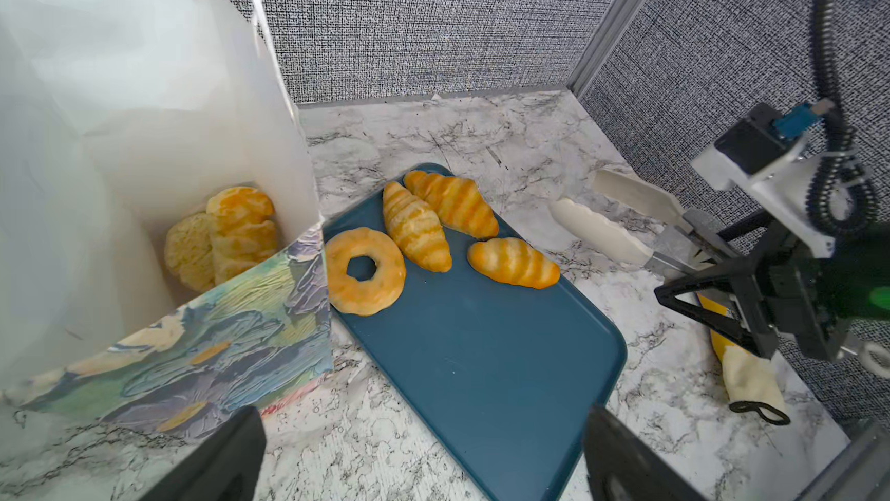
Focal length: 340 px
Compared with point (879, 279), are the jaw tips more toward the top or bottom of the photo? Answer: bottom
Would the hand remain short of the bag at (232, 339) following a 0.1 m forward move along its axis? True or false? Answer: false
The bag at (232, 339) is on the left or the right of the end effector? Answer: left
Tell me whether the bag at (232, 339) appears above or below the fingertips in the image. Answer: above
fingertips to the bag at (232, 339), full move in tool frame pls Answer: 0.092 m left, then 0.036 m down, then 0.070 m forward
